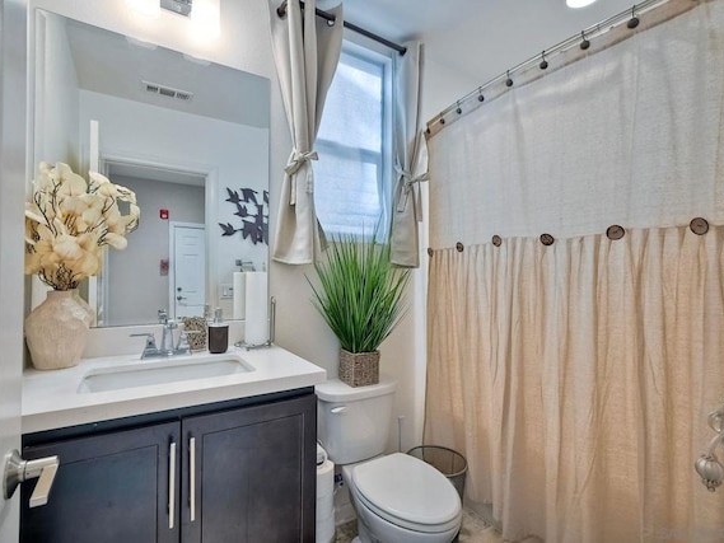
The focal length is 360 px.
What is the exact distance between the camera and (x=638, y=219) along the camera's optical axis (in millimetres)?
1140

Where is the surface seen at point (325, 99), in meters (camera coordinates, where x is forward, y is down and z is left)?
(1.67, -0.80, 0.17)

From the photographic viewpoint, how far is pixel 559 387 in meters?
1.34

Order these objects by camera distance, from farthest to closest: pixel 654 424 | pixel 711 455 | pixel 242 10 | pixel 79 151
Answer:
pixel 242 10 → pixel 79 151 → pixel 654 424 → pixel 711 455

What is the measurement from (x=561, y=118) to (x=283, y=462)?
1537 mm

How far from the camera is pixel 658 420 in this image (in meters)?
1.11

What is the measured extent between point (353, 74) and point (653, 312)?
1708 millimetres

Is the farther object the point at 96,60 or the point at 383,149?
the point at 383,149

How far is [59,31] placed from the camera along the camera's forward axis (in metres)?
1.28

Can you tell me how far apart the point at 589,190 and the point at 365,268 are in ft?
3.03

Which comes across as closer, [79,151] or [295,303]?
[79,151]

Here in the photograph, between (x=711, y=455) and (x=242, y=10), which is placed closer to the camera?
(x=711, y=455)

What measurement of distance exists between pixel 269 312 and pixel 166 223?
21.5 inches

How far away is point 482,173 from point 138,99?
147 cm

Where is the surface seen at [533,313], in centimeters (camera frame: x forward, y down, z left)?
(145, 17, -70)

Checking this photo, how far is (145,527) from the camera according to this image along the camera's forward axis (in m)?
0.91

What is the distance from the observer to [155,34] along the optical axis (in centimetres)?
142

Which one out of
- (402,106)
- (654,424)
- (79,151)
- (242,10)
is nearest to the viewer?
(654,424)

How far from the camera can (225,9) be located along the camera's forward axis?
1.54 m

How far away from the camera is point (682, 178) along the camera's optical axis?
1.04 metres

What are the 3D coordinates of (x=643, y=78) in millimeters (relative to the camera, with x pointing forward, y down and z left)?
(1114, -600, -872)

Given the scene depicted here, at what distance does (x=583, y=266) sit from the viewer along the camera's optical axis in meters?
1.28

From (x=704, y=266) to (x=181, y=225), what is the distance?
5.81 feet
